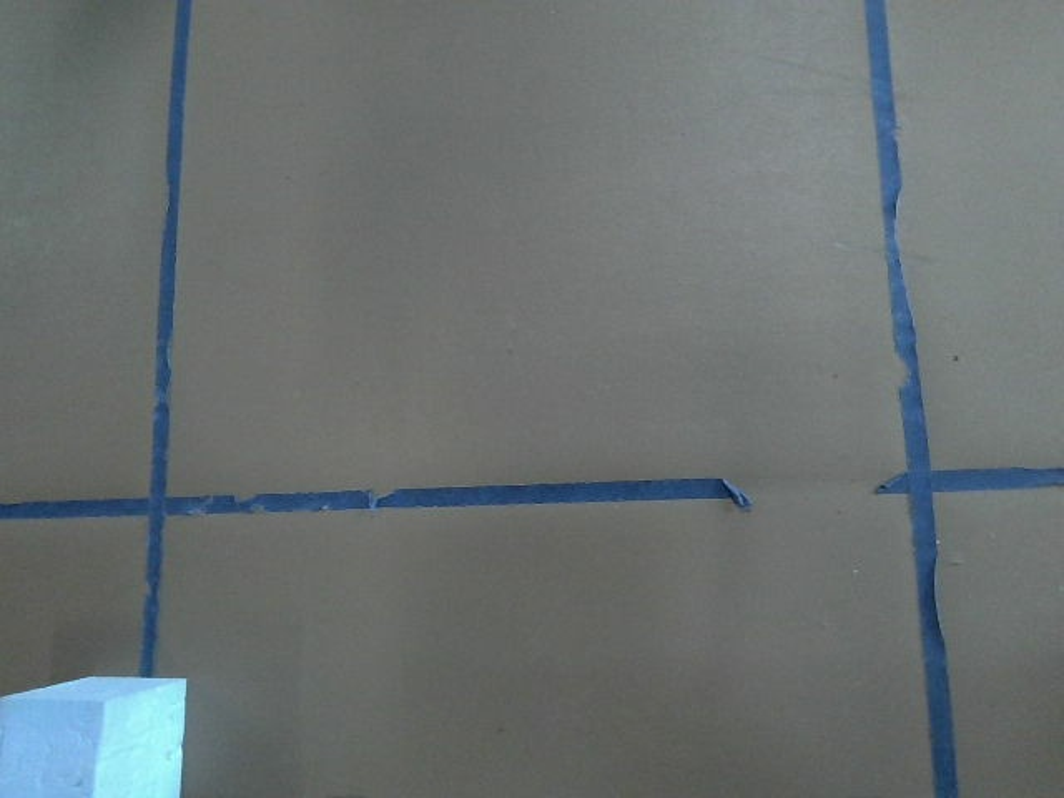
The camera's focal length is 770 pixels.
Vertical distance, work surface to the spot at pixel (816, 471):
0.000 m
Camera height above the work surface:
0.386 m
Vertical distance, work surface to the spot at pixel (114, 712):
0.052 m
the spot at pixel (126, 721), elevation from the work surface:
0.043 m
